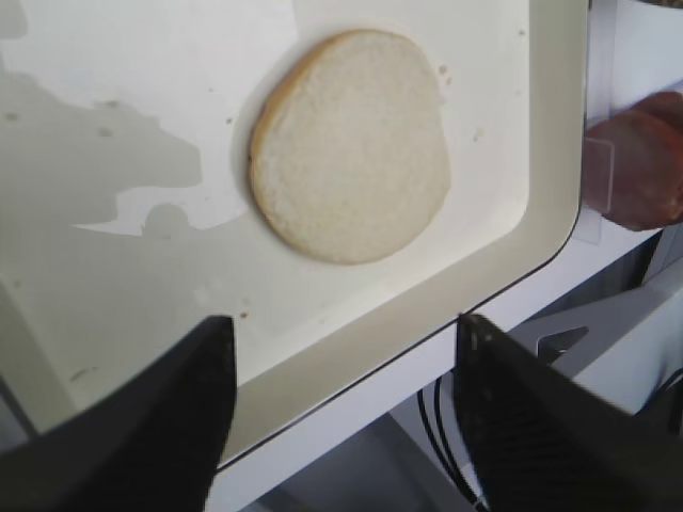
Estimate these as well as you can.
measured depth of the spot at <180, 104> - 7 in.
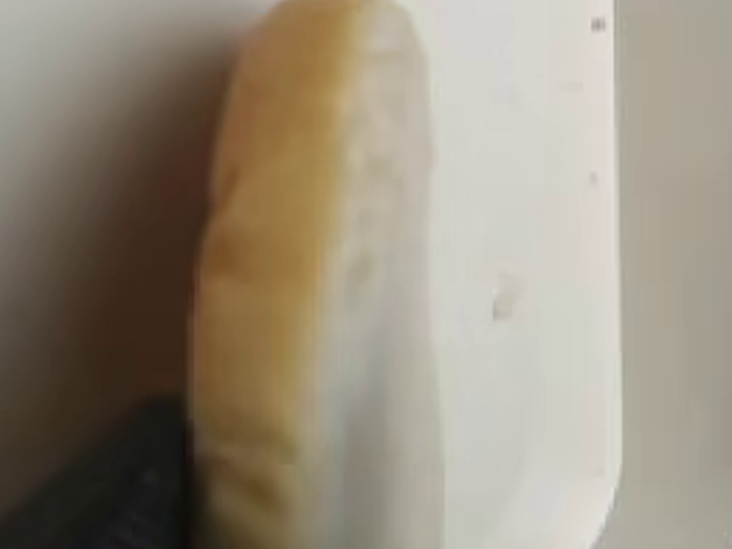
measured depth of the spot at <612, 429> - 10 in.
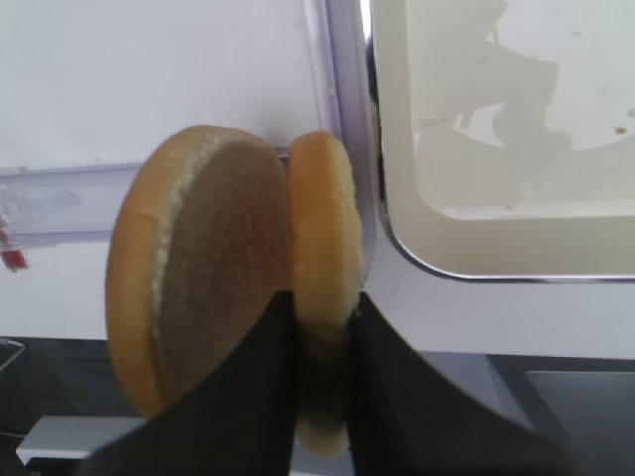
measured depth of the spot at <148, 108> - 7 in.
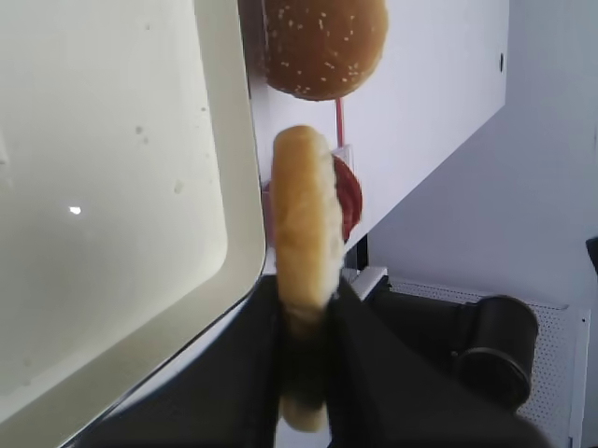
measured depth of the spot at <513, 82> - 59 in.
